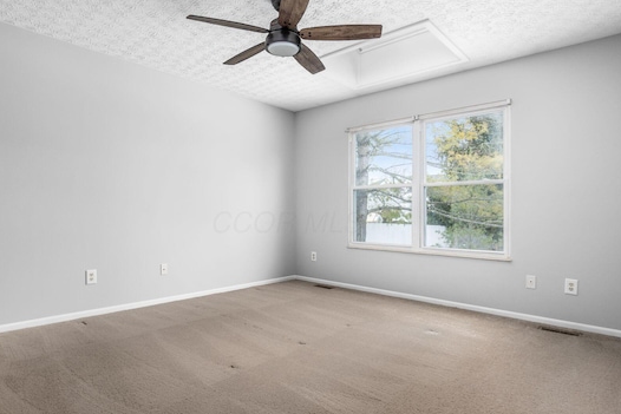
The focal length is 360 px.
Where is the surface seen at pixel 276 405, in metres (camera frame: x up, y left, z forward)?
(-1.04, 0.18, 1.83)

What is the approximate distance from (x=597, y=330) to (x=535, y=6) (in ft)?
8.64

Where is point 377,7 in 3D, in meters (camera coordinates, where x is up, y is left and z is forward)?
(1.47, -0.48, 2.77)

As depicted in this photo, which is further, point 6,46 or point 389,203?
point 389,203

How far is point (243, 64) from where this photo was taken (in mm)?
3648

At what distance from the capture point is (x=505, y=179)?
12.0 ft

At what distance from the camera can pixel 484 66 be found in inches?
151

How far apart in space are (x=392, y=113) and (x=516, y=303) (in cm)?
246

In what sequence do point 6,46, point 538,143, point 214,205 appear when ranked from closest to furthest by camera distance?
point 6,46, point 538,143, point 214,205

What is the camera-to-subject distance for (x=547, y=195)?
136 inches

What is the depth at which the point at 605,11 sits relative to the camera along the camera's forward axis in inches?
112

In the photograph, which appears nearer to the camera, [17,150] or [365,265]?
[17,150]

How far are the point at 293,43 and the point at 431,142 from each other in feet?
7.49

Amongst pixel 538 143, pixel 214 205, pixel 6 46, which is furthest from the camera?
pixel 214 205

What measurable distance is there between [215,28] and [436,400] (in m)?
3.09

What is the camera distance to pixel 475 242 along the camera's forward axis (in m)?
3.88

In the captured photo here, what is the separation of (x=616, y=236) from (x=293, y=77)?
3313 mm

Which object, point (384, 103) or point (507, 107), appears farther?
point (384, 103)

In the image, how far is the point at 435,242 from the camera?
13.6 feet

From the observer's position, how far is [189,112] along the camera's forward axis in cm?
414

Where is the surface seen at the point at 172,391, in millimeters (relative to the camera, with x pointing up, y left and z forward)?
(-1032, 772, 1925)

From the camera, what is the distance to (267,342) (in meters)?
2.73

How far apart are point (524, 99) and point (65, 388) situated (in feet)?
14.1
